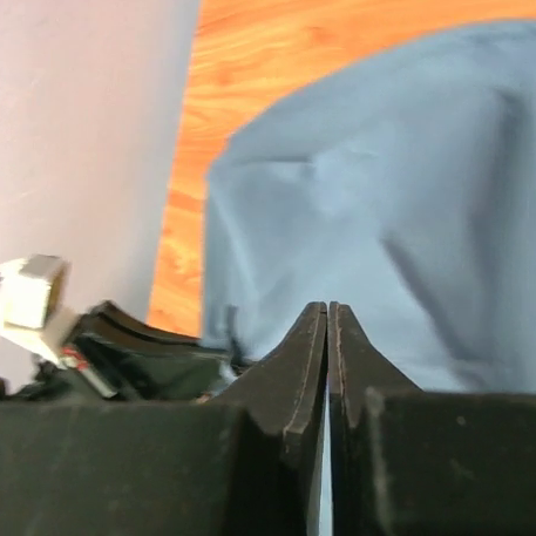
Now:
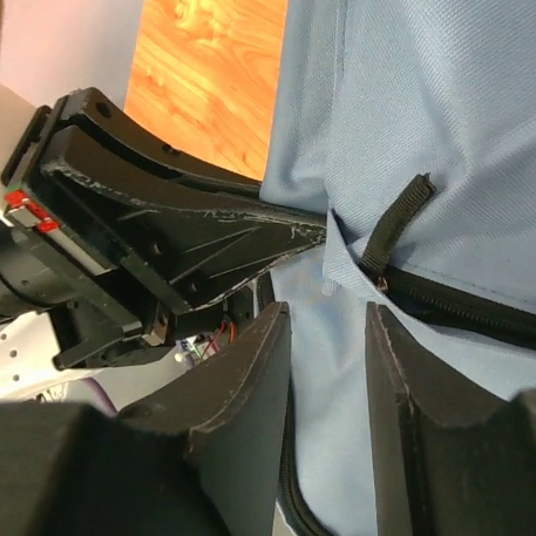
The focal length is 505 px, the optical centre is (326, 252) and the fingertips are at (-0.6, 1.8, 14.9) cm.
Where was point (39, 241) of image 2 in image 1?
[77, 377]
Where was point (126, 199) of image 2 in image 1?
[123, 349]
